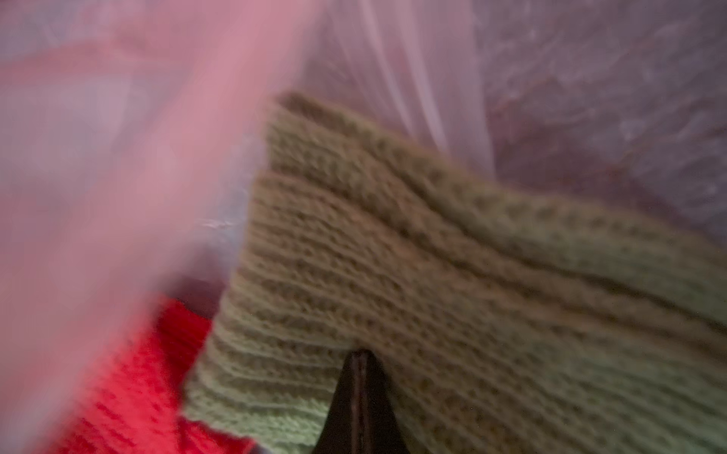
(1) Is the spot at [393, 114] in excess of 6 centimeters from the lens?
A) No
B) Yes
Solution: B)
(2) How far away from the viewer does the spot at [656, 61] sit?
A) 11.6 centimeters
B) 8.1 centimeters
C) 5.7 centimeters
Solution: B)
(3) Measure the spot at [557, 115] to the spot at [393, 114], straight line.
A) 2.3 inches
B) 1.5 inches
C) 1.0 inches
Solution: A)
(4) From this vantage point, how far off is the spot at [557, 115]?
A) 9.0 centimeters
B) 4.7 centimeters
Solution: A)
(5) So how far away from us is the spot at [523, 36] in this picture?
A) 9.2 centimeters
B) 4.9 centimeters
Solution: A)
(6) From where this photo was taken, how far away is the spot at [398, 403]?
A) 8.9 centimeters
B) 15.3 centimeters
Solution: A)
